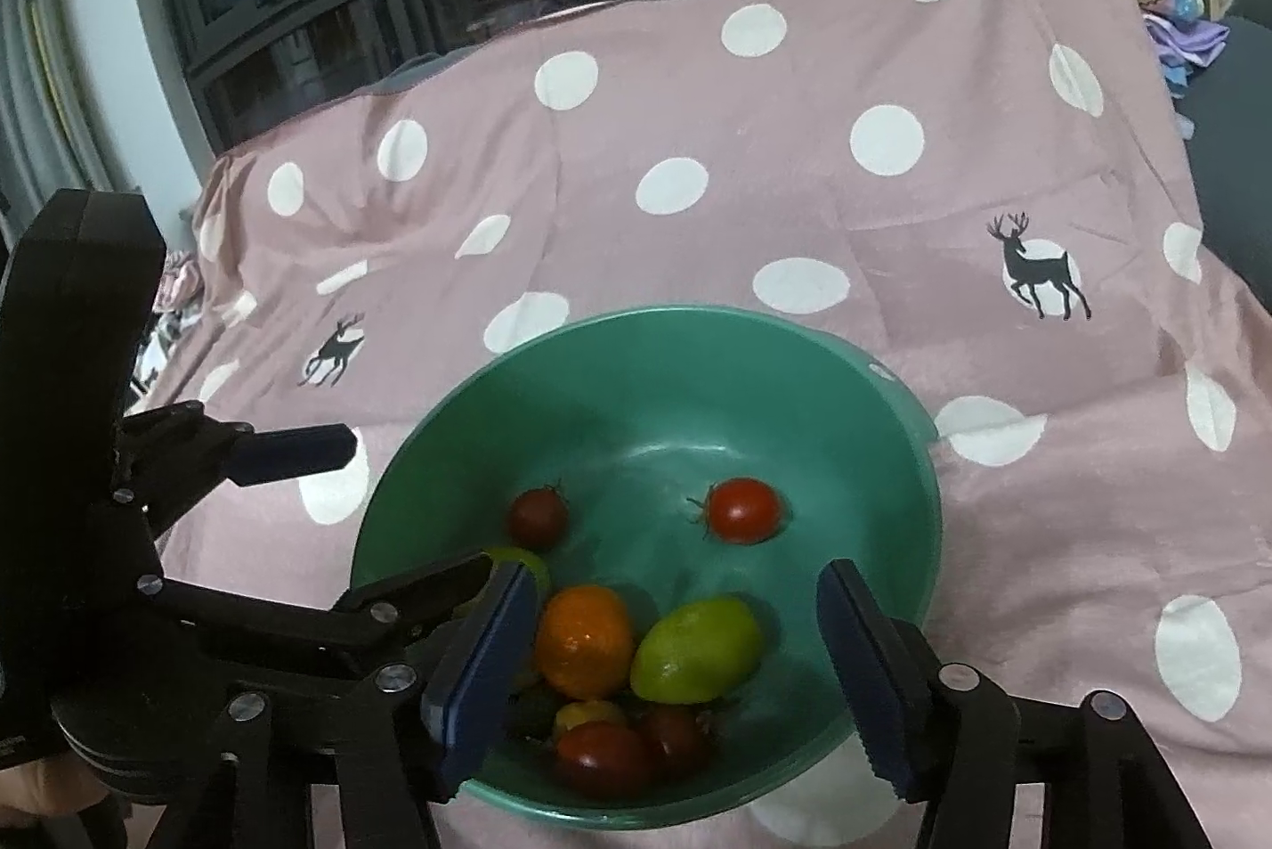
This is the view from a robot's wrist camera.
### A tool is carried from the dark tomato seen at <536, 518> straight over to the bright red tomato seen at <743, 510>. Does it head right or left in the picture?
right

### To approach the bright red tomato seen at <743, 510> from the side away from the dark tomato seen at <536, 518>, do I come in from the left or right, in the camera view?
right

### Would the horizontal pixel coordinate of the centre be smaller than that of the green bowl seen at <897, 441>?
yes

